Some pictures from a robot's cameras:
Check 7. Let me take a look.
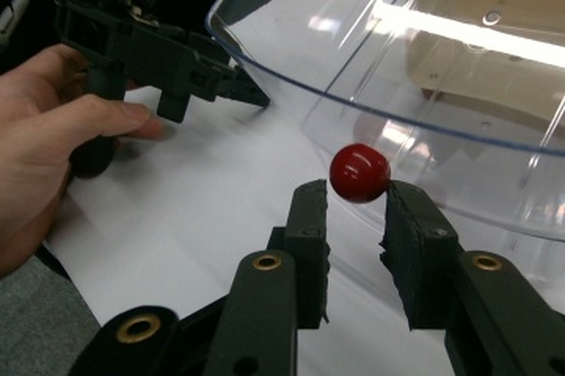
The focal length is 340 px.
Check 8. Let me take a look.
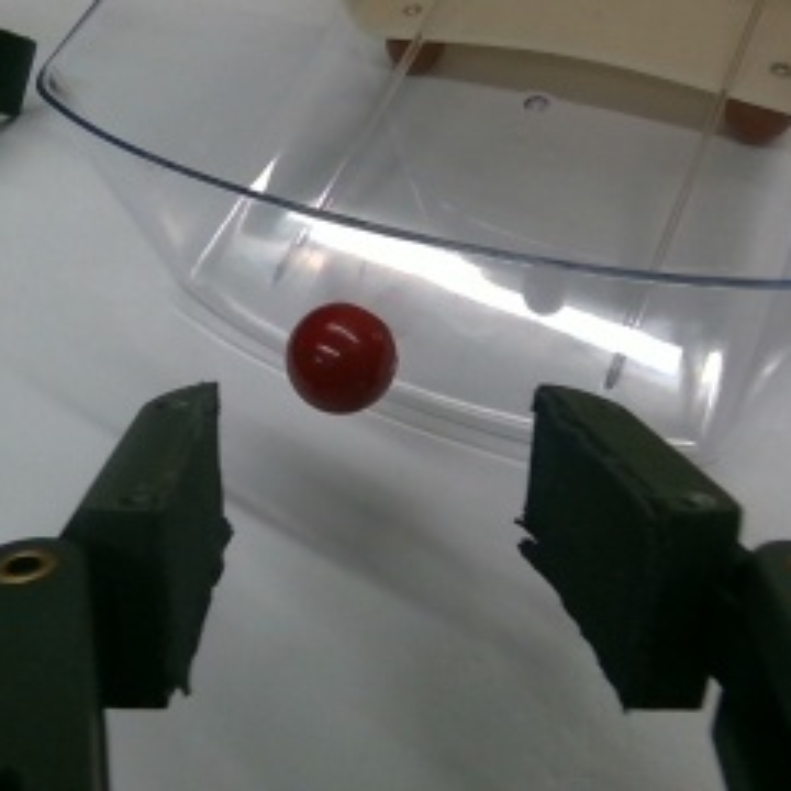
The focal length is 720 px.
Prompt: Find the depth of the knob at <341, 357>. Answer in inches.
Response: 4.3

